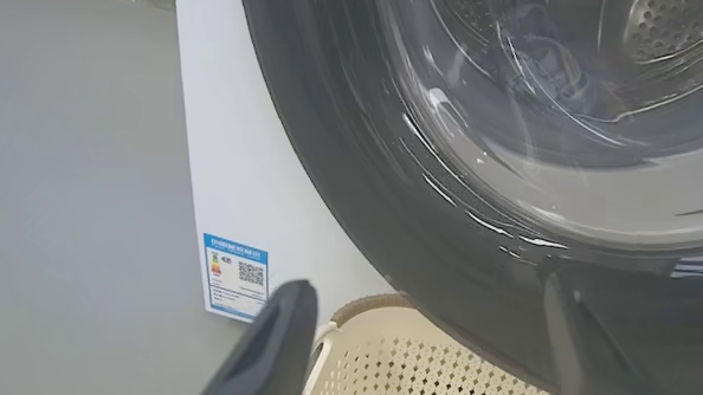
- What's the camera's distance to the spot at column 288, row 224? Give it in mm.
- 478 mm
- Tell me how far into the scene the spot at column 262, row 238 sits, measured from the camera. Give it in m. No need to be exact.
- 0.50 m
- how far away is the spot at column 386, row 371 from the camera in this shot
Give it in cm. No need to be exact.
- 51 cm
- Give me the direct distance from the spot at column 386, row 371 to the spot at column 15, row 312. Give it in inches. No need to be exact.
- 13 in
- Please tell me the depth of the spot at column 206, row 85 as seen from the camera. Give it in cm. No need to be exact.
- 42 cm
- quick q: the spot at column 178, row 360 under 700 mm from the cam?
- yes
